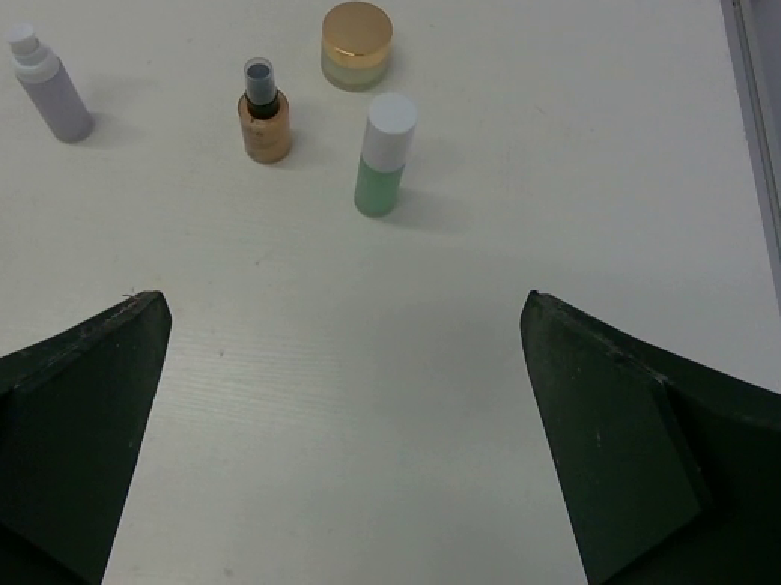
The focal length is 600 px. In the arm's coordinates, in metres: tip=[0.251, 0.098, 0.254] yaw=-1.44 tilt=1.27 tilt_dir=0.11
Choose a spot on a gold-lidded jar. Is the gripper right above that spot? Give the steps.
Gold-lidded jar: pixel (357, 27)
Going straight down, the gripper lands at: (323, 412)
Offset right in the picture ~ 0.022 m
Offset up in the picture ~ 0.281 m
Picture right, in the arm's axes = (cos(yaw), sin(yaw)) = (cos(-1.44), sin(-1.44)) = (0.130, -0.991)
Picture up, in the arm's axes = (-sin(yaw), cos(yaw)) = (0.991, 0.130)
Move = offset right * picture right + offset up * picture up = 0.022 * (0.130, -0.991) + 0.281 * (0.991, 0.130) = (0.281, 0.015) m
Target = tip + move = (0.251, 0.098) + (0.281, 0.015) = (0.532, 0.113) m
Distance to move = sqrt(0.281**2 + 0.015**2) = 0.281 m
Lined up (within 0.02 m)? 0.281 >= 0.02, so no
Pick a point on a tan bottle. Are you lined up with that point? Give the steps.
Tan bottle: pixel (264, 104)
Going straight down, the gripper lands at: (323, 412)
Offset right in the picture ~ -0.044 m
Offset up in the picture ~ 0.190 m
Picture right, in the arm's axes = (cos(yaw), sin(yaw)) = (cos(-1.44), sin(-1.44)) = (0.130, -0.991)
Picture up, in the arm's axes = (-sin(yaw), cos(yaw)) = (0.991, 0.130)
Move = offset right * picture right + offset up * picture up = -0.044 * (0.130, -0.991) + 0.190 * (0.991, 0.130) = (0.183, 0.068) m
Target = tip + move = (0.251, 0.098) + (0.183, 0.068) = (0.434, 0.166) m
Distance to move = sqrt(0.183**2 + 0.068**2) = 0.195 m
Lined up (within 0.02 m)? 0.195 >= 0.02, so no
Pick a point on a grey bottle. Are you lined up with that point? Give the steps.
Grey bottle: pixel (39, 69)
Going straight down, the gripper lands at: (323, 412)
Offset right in the picture ~ -0.188 m
Offset up in the picture ~ 0.201 m
Picture right, in the arm's axes = (cos(yaw), sin(yaw)) = (cos(-1.44), sin(-1.44)) = (0.130, -0.991)
Picture up, in the arm's axes = (-sin(yaw), cos(yaw)) = (0.991, 0.130)
Move = offset right * picture right + offset up * picture up = -0.188 * (0.130, -0.991) + 0.201 * (0.991, 0.130) = (0.175, 0.212) m
Target = tip + move = (0.251, 0.098) + (0.175, 0.212) = (0.426, 0.310) m
Distance to move = sqrt(0.175**2 + 0.212**2) = 0.275 m
Lined up (within 0.02 m)? 0.275 >= 0.02, so no
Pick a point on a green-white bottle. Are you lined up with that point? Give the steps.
Green-white bottle: pixel (392, 119)
Going straight down, the gripper lands at: (323, 412)
Offset right in the picture ~ 0.036 m
Offset up in the picture ~ 0.152 m
Picture right, in the arm's axes = (cos(yaw), sin(yaw)) = (cos(-1.44), sin(-1.44)) = (0.130, -0.991)
Picture up, in the arm's axes = (-sin(yaw), cos(yaw)) = (0.991, 0.130)
Move = offset right * picture right + offset up * picture up = 0.036 * (0.130, -0.991) + 0.152 * (0.991, 0.130) = (0.155, -0.016) m
Target = tip + move = (0.251, 0.098) + (0.155, -0.016) = (0.406, 0.082) m
Distance to move = sqrt(0.155**2 + (-0.016)**2) = 0.156 m
Lined up (within 0.02 m)? 0.156 >= 0.02, so no
